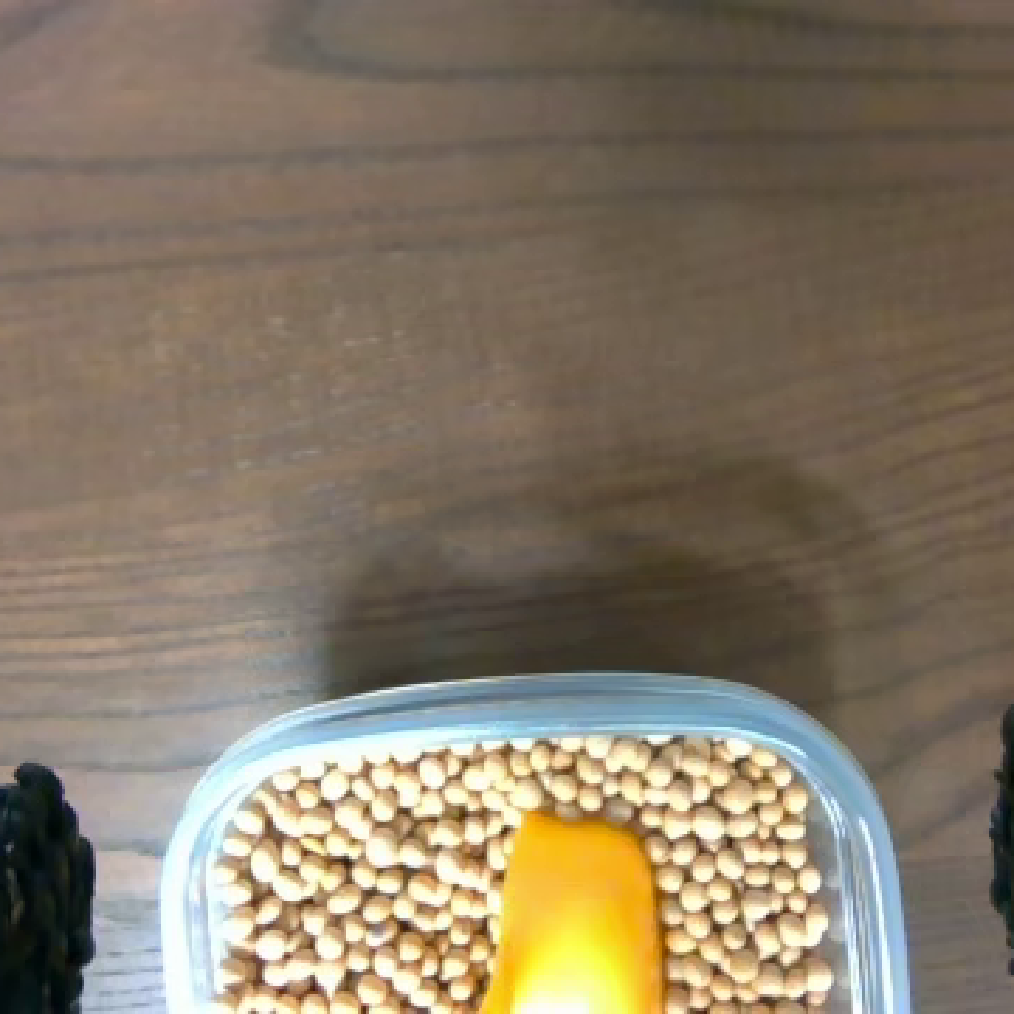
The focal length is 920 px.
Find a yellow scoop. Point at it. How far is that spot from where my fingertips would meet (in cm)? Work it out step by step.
Where the fingertips would meet: at (505, 838), depth ≈ 9.5 cm
Yellow scoop: at (581, 928), depth ≈ 19.0 cm
Ahead = object depth − fingertip depth = 19.0 − 9.5 = 9.5 cm
Right of the fingertips ≈ 1.6 cm
Down from the fingertips ≈ 5.4 cm
Total distance = √(ahead² + right² + down²) = √(9.5² + 1.6² + 5.4²) = 11.0 cm
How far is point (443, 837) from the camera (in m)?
0.214
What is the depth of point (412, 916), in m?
0.213
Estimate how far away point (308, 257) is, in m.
0.268
